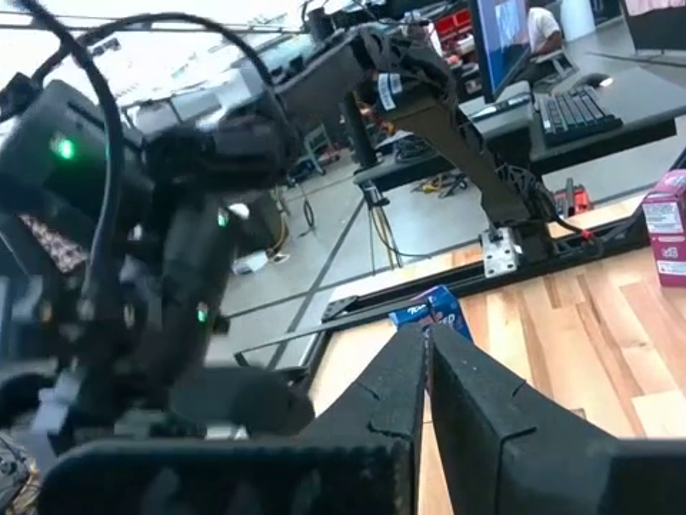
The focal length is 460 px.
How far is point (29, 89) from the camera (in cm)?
22.1
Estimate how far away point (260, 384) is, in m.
0.19
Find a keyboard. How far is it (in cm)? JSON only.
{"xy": [573, 113], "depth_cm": 111.0}
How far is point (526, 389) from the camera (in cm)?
7.2
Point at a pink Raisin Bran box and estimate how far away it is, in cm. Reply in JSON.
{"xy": [675, 202], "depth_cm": 50.5}
